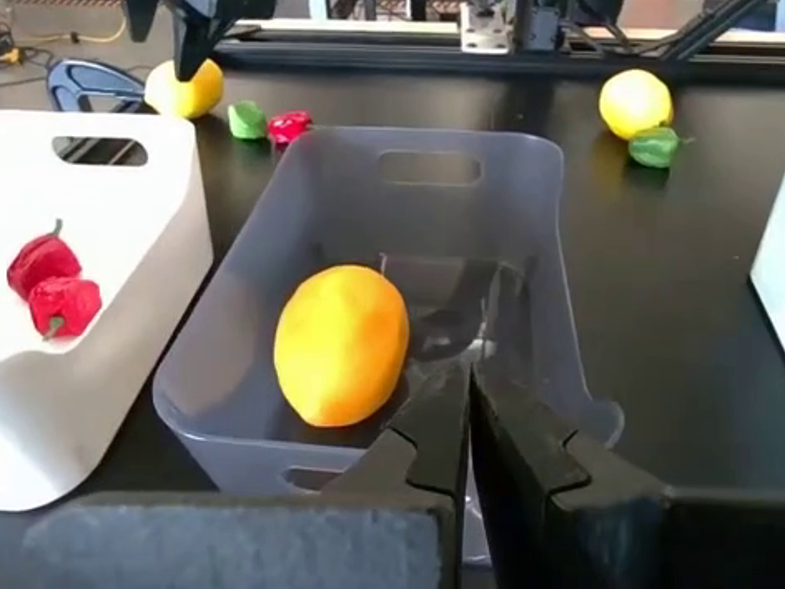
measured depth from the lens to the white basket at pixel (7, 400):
174 mm.
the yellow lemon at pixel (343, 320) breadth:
53 mm.
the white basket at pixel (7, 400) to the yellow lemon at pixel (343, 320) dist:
113 mm.
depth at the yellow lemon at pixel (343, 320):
210 mm.
